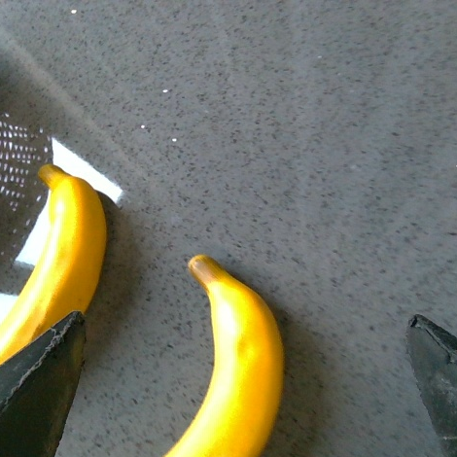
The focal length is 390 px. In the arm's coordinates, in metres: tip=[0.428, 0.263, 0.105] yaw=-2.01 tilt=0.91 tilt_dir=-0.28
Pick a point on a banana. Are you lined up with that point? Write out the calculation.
Banana: at (61, 286)
Spot straight below the gripper: (272, 357)
Offset right in the picture: about -0.131 m
Offset up in the picture: about 0.043 m
Picture right, in the arm's axes = (cos(yaw), sin(yaw)) = (cos(-2.01), sin(-2.01)) = (-0.425, -0.905)
Picture up, in the arm's axes = (-sin(yaw), cos(yaw)) = (0.905, -0.425)
Move = offset right * picture right + offset up * picture up = -0.131 * (-0.425, -0.905) + 0.043 * (0.905, -0.425) = (0.095, 0.100) m
Goal = tip + move = (0.428, 0.263) + (0.095, 0.100) = (0.523, 0.363) m
Distance to move = sqrt(0.095^2 + 0.100^2) = 0.138 m
Lined up (within 0.02 m)? 0.138 >= 0.02, so no
